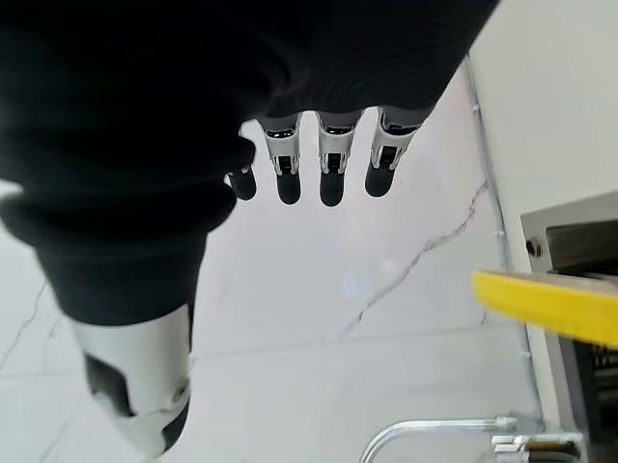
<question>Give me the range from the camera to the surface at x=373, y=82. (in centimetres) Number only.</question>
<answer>7.9</answer>
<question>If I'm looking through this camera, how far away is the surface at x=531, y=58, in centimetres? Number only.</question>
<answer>33.8</answer>
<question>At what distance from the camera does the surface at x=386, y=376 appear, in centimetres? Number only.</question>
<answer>60.3</answer>
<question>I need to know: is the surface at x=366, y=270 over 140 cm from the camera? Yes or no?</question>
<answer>No.</answer>
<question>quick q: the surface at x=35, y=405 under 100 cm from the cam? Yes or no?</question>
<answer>Yes.</answer>
